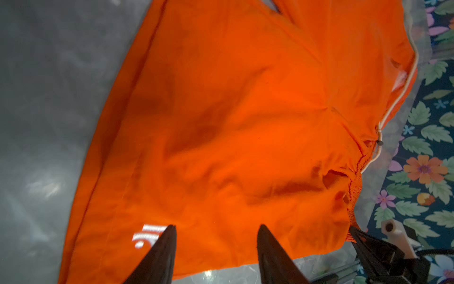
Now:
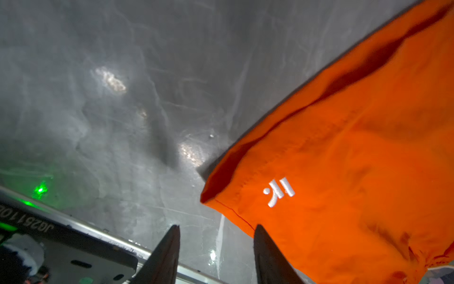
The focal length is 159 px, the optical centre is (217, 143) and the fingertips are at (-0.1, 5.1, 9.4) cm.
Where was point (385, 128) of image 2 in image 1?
[189, 140]
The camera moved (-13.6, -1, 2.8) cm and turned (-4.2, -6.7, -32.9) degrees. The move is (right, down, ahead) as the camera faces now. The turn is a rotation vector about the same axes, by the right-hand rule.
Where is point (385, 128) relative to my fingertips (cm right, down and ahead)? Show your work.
Match in image 1: (189, 140)
Lens distortion: small
Without the rotation = (189, 140) rotated by (4.2, 6.7, 32.9) degrees = (216, 120)
Shift in x = 216 - 385 = -169 px
Pixels from centre = 216 - 217 = -1 px
Depth = (focal length * move right - pixels from centre * move ahead) / shift = (159 * (-13.6) - (-1) * 2.8) / (-169) = (-2162.4 - (-2.8)) / (-169) = -2159.6 / (-169) = 12.8 cm
Right of the camera = (x - centre x) * depth / focal length = (385 - 217) * 12.8 / 159 = 13.5 cm
Down from the camera = (y - centre y) * depth / focal length = (128 - 143) * 12.8 / 159 = -1.2 cm
Offset = (right, down, depth) - fingertips = (13.5, -1.2, 12.8) - (-0.1, 5.1, 9.4) = (13.6, -6.3, 3.4) cm
Between the fingers? no
